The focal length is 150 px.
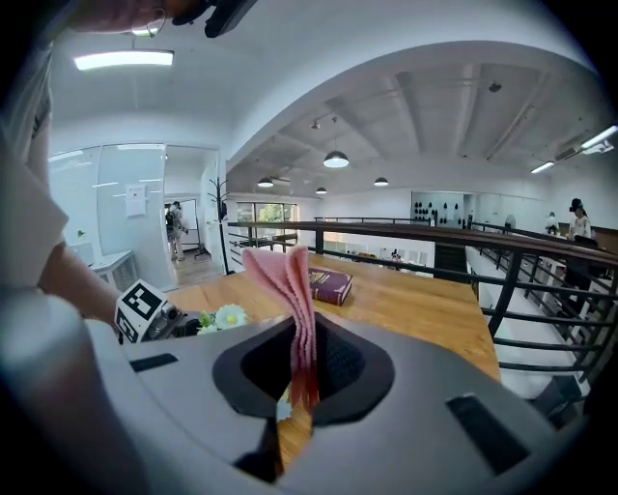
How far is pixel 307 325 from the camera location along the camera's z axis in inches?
3.51

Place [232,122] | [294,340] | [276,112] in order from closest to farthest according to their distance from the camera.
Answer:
[294,340] → [276,112] → [232,122]

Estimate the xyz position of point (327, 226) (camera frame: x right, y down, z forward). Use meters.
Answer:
(0.131, -0.122, 1.068)

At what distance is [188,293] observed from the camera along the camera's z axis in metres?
0.48

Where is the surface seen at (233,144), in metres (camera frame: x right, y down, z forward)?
(-1.323, -1.699, 2.071)

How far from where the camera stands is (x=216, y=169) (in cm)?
212.8

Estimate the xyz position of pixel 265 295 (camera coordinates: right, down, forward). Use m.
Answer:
(-0.163, 0.190, 0.503)

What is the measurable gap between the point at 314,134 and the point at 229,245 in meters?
3.56

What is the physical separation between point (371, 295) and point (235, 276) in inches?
23.80

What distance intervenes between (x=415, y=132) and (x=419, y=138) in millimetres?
319

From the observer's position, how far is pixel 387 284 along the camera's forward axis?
1.813 feet

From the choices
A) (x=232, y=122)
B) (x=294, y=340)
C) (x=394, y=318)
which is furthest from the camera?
(x=232, y=122)

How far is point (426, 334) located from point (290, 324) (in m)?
0.40

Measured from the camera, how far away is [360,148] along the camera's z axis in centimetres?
405.8

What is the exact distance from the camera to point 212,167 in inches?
89.11

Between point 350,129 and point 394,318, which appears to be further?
point 350,129

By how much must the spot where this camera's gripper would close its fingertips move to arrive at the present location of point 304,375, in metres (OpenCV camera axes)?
(0.003, 0.045, -0.020)

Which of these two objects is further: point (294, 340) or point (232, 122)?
point (232, 122)

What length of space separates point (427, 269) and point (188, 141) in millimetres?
3356

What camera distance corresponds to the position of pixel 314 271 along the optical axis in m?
0.61

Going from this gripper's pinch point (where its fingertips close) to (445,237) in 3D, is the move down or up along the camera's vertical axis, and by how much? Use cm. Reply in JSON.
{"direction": "up", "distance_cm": 8.2}

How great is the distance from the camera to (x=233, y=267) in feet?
8.20

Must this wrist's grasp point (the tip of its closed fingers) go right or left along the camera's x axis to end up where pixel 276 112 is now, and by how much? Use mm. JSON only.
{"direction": "left", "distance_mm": 340}

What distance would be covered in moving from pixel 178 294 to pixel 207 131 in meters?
2.85

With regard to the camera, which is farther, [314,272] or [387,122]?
[387,122]

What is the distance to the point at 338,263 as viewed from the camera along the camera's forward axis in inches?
32.41

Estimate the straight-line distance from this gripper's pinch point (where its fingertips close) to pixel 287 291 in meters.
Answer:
0.03
